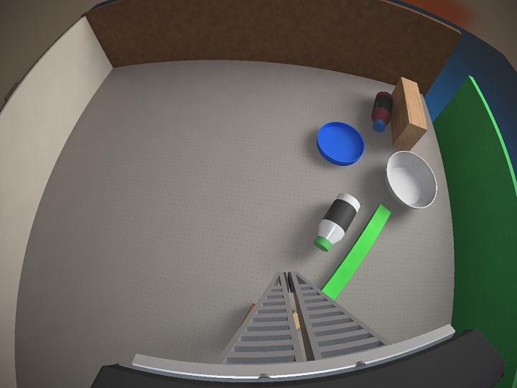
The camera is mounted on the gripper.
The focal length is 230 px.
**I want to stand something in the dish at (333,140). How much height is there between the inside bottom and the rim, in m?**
0.014 m

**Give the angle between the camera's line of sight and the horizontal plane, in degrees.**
67 deg

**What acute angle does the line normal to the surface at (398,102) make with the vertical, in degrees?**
90 deg

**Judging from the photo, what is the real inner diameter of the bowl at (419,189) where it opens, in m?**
0.128 m

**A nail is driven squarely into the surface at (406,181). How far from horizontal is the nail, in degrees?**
90 deg

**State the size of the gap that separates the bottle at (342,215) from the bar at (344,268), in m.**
0.028 m

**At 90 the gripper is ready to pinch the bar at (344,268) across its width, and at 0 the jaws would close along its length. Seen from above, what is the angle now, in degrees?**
47 deg

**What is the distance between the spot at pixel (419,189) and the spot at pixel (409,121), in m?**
0.151 m

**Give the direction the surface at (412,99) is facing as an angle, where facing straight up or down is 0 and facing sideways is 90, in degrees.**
0 deg

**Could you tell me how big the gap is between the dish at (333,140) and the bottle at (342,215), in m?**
0.076 m

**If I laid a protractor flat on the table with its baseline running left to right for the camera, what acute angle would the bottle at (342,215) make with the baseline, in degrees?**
53 deg

